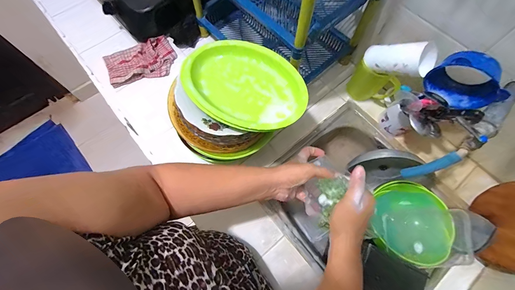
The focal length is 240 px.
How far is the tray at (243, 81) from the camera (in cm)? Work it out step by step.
Opposite edges: (182, 63), (306, 109)
Physical span ≈ 24.5 cm
Apparent span = sqrt((306 - 182)^2 + (109 - 63)^2) = 132 px
Depth = focal length * physical span / apparent span = 240 * 24.5 / 132 = 44.5 cm
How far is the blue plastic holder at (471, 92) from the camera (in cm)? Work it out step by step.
Opposite edges: (424, 92), (508, 92)
Physical span ≈ 16.2 cm
Apparent span = 508 - 424 = 84 px
Depth = focal length * physical span / apparent span = 240 * 16.2 / 84 = 46.3 cm
